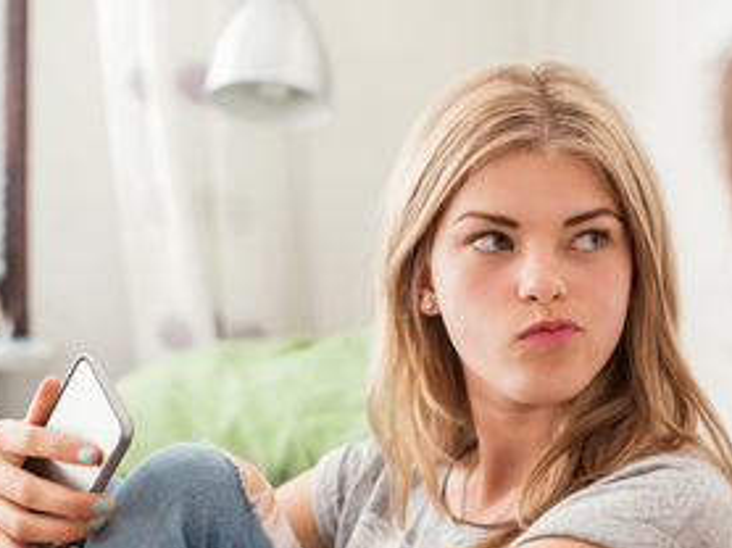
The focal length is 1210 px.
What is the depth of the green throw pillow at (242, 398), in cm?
168.5
